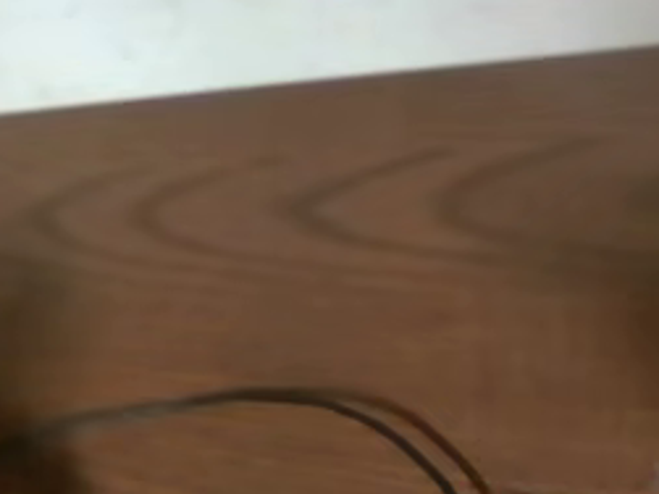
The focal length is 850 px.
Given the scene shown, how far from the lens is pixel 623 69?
0.502 metres

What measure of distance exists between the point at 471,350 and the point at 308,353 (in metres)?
0.088

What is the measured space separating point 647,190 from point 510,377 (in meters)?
0.125

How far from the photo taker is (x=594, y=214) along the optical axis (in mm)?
455

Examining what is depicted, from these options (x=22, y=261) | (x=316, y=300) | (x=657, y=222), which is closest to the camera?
(x=657, y=222)

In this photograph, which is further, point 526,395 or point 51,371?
point 51,371

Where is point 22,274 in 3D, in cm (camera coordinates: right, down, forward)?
(-20.9, 1.9, 56.8)

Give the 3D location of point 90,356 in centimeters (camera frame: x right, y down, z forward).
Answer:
(-14.6, 6.6, 51.0)

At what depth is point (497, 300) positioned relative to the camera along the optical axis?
0.445 m

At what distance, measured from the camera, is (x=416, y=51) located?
21.05 inches

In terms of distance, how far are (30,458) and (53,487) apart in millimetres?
27

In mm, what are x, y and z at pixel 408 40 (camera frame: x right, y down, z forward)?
(47, -126, 530)

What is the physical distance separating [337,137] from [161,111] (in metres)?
0.147

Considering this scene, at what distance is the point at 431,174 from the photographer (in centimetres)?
50.3

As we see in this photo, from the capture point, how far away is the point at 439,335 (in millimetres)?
444

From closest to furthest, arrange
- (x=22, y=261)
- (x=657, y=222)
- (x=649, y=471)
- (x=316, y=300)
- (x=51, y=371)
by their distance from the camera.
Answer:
1. (x=649, y=471)
2. (x=657, y=222)
3. (x=316, y=300)
4. (x=51, y=371)
5. (x=22, y=261)

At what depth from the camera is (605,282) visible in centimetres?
43.2

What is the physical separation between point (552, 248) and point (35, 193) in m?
0.367

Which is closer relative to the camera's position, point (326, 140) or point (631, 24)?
point (631, 24)

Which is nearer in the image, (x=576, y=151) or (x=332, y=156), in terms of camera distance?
(x=576, y=151)

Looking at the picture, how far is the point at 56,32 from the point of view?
22.87 inches

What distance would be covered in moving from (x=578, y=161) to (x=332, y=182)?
0.144m

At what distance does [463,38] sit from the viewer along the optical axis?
0.520 meters
